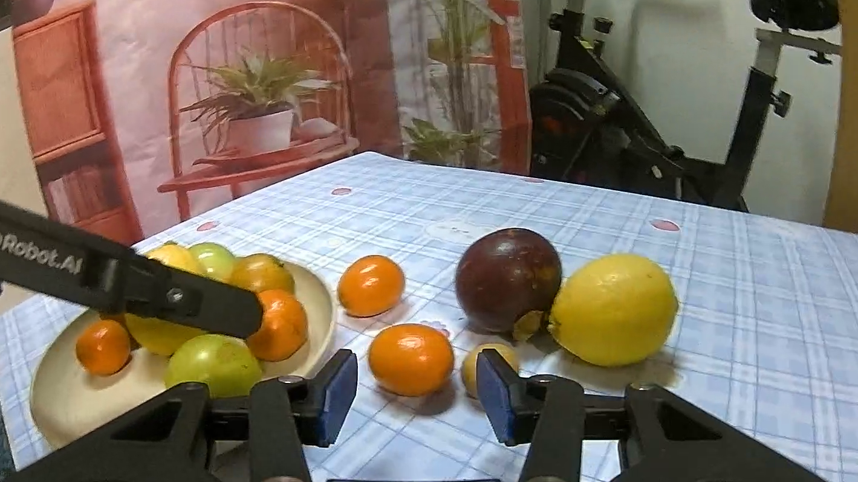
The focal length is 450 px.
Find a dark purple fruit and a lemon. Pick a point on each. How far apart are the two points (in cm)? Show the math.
Dark purple fruit: at (508, 278), depth ~ 21.9 cm
Lemon: at (614, 308), depth ~ 18.7 cm
Difference in the image plane ~ 4.5 cm
Depth difference = 21.9 - 18.7 = 3.2 cm
Straight-line distance = sqrt(difference in the image plane**2 + depth difference**2) = sqrt(4.5**2 + 3.2**2) = 5.5 cm
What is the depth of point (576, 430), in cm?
7.4
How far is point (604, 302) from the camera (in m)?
0.190
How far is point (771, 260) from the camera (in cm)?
27.8
